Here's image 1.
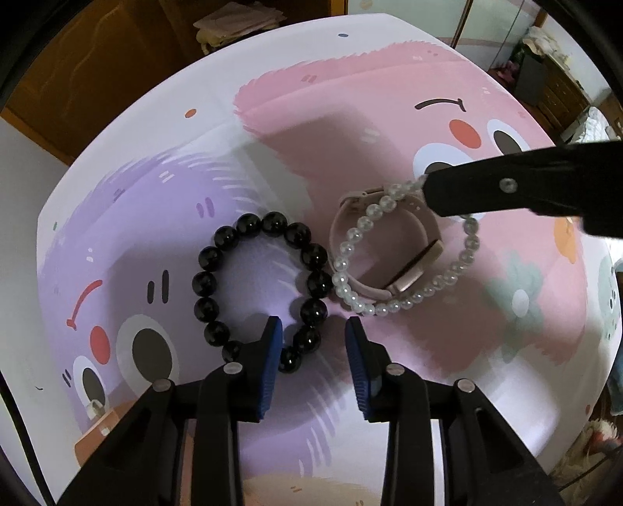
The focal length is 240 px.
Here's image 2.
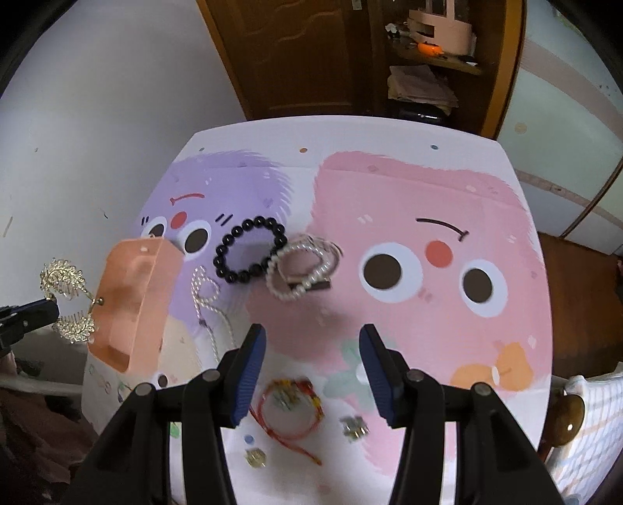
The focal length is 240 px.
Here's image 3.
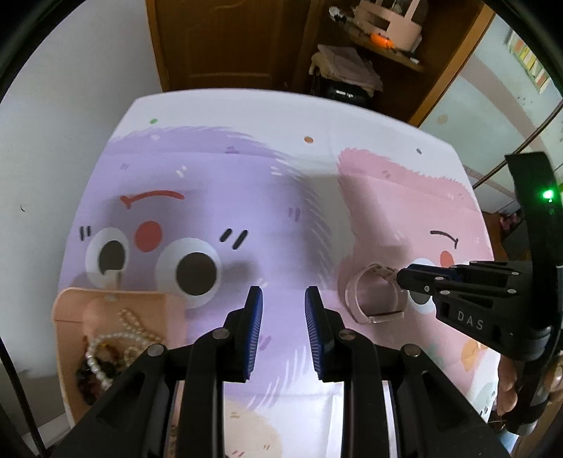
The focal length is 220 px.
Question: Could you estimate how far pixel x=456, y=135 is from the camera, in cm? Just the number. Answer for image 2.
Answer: 31.3

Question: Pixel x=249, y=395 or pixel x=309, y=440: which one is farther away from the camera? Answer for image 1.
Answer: pixel x=309, y=440

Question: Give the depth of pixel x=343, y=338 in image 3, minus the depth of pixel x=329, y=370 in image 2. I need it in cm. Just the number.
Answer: -12.9

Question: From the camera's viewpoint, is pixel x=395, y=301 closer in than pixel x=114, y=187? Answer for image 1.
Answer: Yes.

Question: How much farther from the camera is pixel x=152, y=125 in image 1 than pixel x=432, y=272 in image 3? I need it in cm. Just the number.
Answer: 3.1

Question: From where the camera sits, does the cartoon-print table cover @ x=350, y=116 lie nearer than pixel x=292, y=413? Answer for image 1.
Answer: No.

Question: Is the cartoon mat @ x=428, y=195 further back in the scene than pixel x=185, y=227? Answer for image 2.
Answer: No.

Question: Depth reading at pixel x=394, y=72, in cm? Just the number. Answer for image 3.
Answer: 61.8

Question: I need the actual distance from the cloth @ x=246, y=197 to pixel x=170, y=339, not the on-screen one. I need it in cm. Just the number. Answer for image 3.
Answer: 15.1

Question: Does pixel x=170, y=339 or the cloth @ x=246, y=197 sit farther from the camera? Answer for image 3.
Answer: cloth @ x=246, y=197

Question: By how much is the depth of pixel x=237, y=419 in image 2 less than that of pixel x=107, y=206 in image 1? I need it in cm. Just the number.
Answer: 9.5

